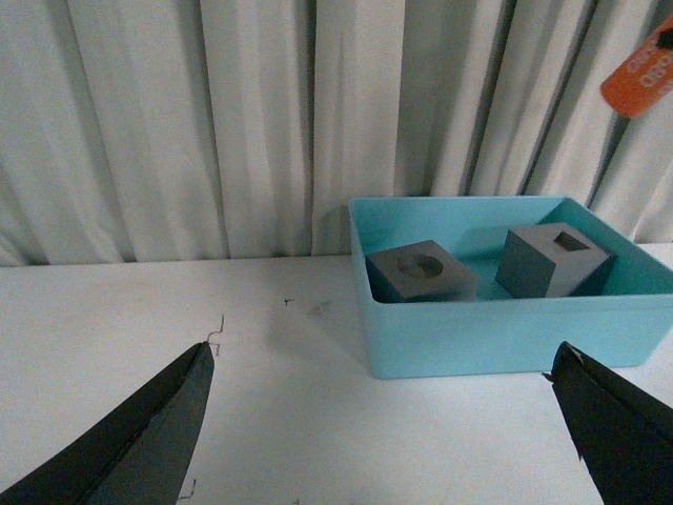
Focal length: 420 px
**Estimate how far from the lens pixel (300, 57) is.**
48.3 cm

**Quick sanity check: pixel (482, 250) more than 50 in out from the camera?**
no

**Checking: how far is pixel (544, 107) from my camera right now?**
53.7 cm

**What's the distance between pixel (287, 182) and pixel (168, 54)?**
20.2 cm

